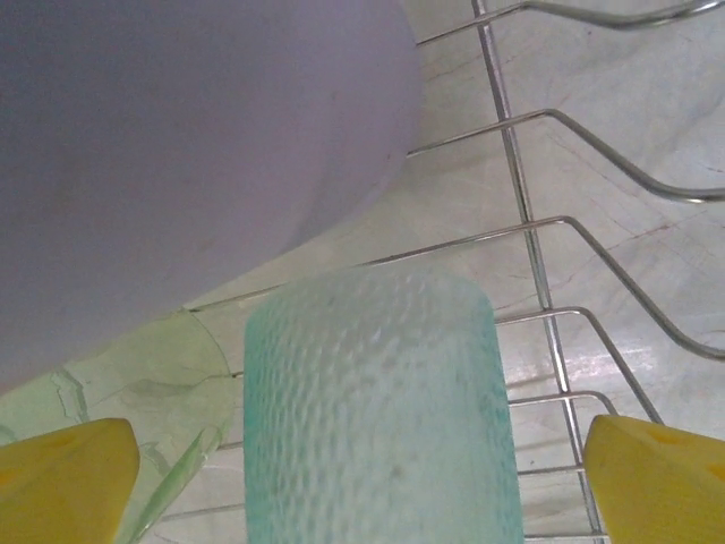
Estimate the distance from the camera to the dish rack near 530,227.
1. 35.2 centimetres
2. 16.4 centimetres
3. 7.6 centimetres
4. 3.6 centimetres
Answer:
2
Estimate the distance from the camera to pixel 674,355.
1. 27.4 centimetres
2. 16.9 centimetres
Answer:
2
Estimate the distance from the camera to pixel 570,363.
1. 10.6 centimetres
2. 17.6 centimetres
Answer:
2
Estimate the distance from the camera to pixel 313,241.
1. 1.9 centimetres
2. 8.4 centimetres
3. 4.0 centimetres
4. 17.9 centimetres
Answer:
4
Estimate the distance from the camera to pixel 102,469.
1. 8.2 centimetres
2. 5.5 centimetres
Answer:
1
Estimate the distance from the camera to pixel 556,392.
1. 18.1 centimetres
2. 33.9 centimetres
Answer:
1
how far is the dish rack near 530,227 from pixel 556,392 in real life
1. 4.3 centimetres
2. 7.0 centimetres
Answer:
2
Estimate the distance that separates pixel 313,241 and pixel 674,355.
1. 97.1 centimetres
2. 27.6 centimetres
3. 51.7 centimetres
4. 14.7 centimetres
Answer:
4
